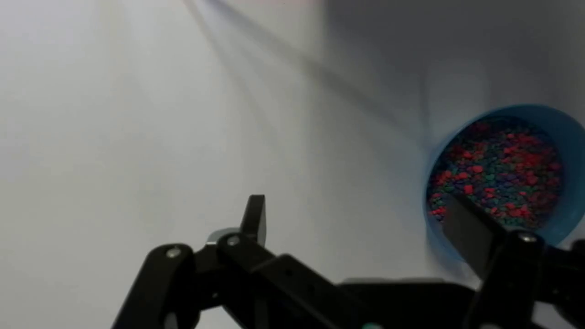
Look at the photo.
Give me the depth of the bowl near x=571, y=178.
Along the camera's viewing axis, the bowl near x=571, y=178 is 38.7 centimeters out.

Say whether pixel x=374, y=161 sits closer to the lens than pixel x=461, y=252 does.
no

Out of pixel x=385, y=52 and pixel x=285, y=223, which one is the farther away?
Seen from the camera, of pixel x=385, y=52 and pixel x=285, y=223 the further one is pixel x=285, y=223.

What's the camera's distance to pixel x=64, y=21?
Looking through the camera, pixel x=64, y=21 is about 34.0 centimeters away.

